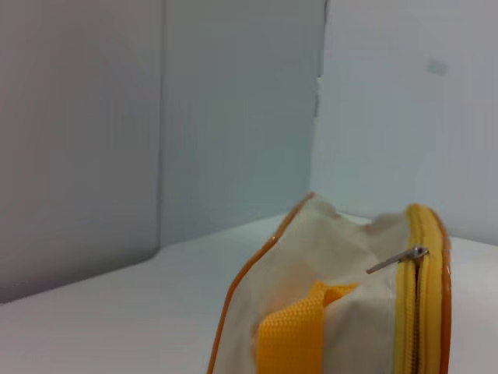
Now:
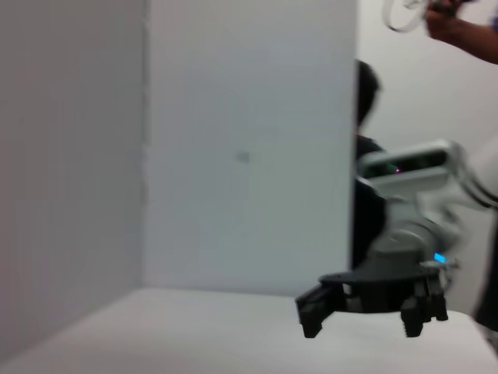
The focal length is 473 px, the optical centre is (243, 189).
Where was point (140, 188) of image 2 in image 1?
[314, 100]
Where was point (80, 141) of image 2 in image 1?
[260, 34]
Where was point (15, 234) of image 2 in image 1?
[190, 118]
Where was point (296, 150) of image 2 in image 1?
out of view
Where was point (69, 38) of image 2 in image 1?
out of view
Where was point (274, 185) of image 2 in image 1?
[474, 105]
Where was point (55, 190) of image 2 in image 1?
[231, 82]
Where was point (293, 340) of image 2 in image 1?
[476, 279]
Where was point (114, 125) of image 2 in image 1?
[297, 23]
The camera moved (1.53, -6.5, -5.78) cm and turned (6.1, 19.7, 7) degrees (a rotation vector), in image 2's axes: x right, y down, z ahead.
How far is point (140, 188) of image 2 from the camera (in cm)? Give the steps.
In image 1: (314, 100)
Lens distortion: small
Without the rotation = (314, 100) rotated by (-6.1, -19.7, -7) degrees = (142, 153)
Parallax in y = 153 - 188 = -35 px
Pixels from centre = 153 - 189 = -36 px
Depth = (focal length * move down - pixels from centre * move ahead) / parallax = (473 * (-6.5) - (-36) * (-5.78)) / (-35) = (-3074.5 - 208.08) / (-35) = -3282.58 / (-35) = 93.8 cm
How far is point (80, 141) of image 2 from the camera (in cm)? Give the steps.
In image 1: (260, 34)
Lens distortion: small
Without the rotation = (260, 34) rotated by (-6.1, -19.7, -7) degrees = (78, 91)
Parallax in y = 91 - 141 = -50 px
Pixels from centre = 91 - 189 = -98 px
Depth = (focal length * move down - pixels from centre * move ahead) / parallax = (473 * (-6.5) - (-98) * (-5.78)) / (-50) = (-3074.5 - 566.44) / (-50) = -3640.94 / (-50) = 72.8 cm
